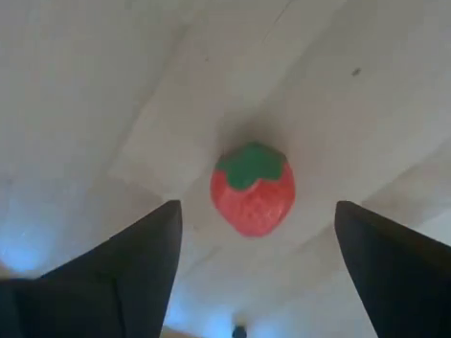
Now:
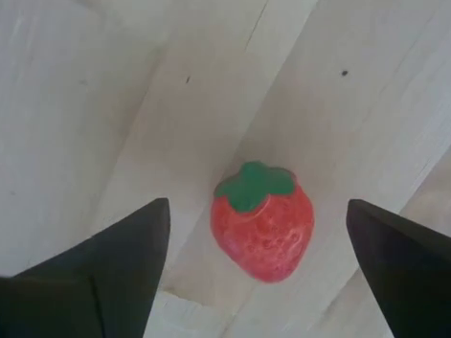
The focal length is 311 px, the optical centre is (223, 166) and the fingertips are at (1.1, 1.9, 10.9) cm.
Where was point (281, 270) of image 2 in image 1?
[260, 232]
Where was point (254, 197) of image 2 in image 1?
[246, 178]
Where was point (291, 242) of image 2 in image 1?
[271, 217]
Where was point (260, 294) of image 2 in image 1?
[243, 242]
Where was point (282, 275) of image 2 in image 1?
[262, 234]
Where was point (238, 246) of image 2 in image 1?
[230, 211]
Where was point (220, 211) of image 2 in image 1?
[218, 181]
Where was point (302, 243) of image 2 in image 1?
[281, 215]
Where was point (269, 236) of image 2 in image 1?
[254, 210]
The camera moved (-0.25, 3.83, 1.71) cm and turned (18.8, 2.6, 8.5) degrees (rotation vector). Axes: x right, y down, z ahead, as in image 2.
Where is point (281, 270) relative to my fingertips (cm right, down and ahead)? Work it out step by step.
In image 1: (260, 232)
Lens distortion: small
With the camera's turn undone = (260, 232) rotated by (-18.8, -2.6, -8.5) degrees = (268, 344)
Parallax in y = 344 − 270 = 74 px
Pixels from centre = 344 − 166 = 178 px
Depth = (focal length × move down − pixels from centre × move ahead) ÷ parallax = (311 × 3.83 − 178 × 1.71) ÷ 74 = (1191.13 − 304.38) ÷ 74 = 886.75 ÷ 74 = 12.0 cm
Right of the camera = (x − centre x) × depth ÷ focal length = (281 − 223) × 12.0 ÷ 311 = 2.2 cm
Down from the camera = (y − centre y) × depth ÷ focal length = (270 − 166) × 12.0 ÷ 311 = 4.0 cm
Offset = (right, down, depth) − fingertips = (2.2, 4.0, 12.0) − (1.1, 1.9, 10.9) = (1.1, 2.1, 1.1) cm
Is that point where the fingertips would close? no
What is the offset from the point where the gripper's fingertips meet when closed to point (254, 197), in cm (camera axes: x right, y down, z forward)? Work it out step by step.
In image 1: (246, 178)
Lens distortion: small
With the camera's turn undone = (246, 178) rotated by (-18.8, -2.6, -8.5) degrees = (242, 282)
Parallax in y = 282 − 197 = 85 px
Pixels from centre = 282 − 166 = 116 px
Depth = (focal length × move down − pixels from centre × move ahead) ÷ parallax = (311 × 3.83 − 116 × 1.71) ÷ 85 = (1191.13 − 198.36) ÷ 85 = 992.77 ÷ 85 = 11.7 cm
Right of the camera = (x − centre x) × depth ÷ focal length = (254 − 223) × 11.7 ÷ 311 = 1.2 cm
Down from the camera = (y − centre y) × depth ÷ focal length = (197 − 166) × 11.7 ÷ 311 = 1.2 cm
Offset = (right, down, depth) − fingertips = (1.2, 1.2, 11.7) − (1.1, 1.9, 10.9) = (0.1, -0.7, 0.8) cm
Is that point where the fingertips would close? maybe
